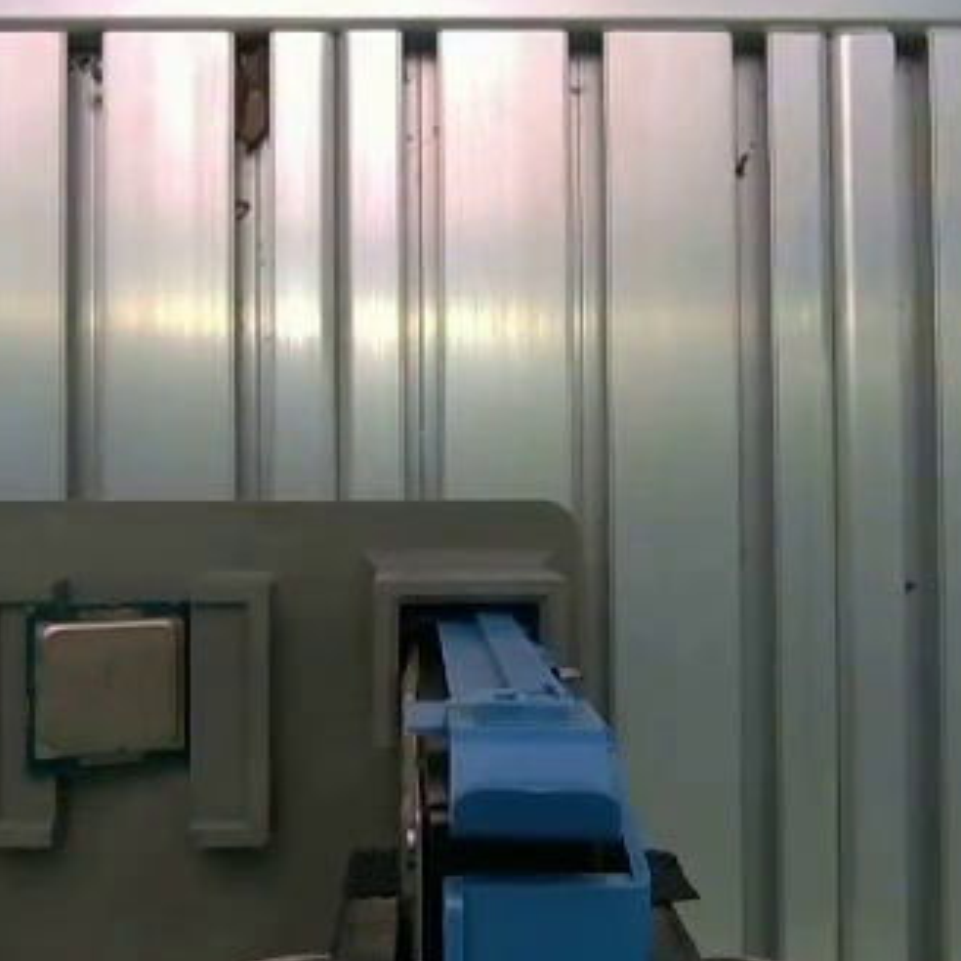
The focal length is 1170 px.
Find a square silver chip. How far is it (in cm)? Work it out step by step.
Pixel: (106, 681)
Edge pixels: (36, 688), (183, 688)
Apparent span = 183 − 36 = 147 px
Actual span ≈ 3.1 cm
Depth = focal length × actual span / apparent span = 1170 × 3.1 / 147 = 24.7 cm
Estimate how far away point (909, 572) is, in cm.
28.3
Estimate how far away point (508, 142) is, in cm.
28.0
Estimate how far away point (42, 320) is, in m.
0.276
